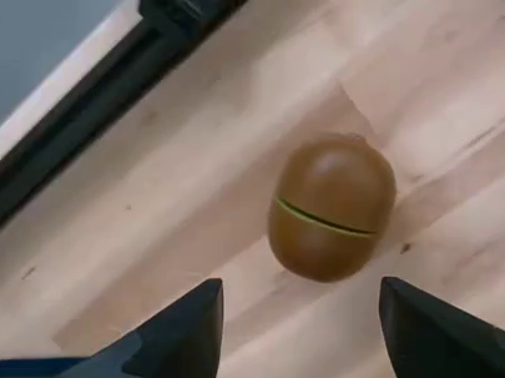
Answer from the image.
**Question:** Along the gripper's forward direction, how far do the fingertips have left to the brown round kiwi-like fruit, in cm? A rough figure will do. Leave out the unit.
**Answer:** 6

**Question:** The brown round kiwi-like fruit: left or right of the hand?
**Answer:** right

